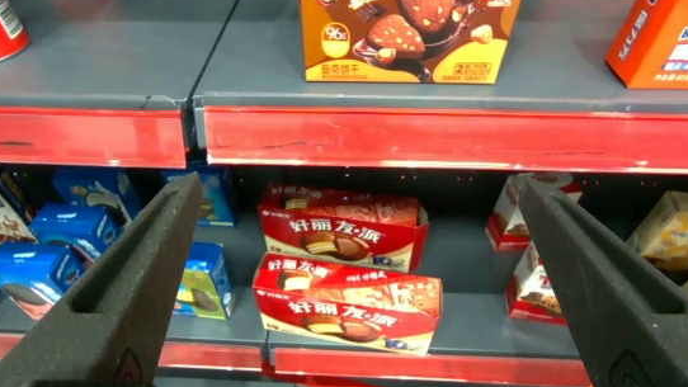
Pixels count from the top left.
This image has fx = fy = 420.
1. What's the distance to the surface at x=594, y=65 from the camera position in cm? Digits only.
30.4
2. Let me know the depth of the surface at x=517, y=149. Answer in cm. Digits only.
28.8
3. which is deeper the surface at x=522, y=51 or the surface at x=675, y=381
surface at x=522, y=51
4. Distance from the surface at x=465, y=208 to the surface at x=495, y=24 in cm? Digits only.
47.0
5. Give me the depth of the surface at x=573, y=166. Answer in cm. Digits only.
29.3
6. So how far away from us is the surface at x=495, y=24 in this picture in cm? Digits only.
26.2
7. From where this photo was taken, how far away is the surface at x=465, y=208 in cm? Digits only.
70.0
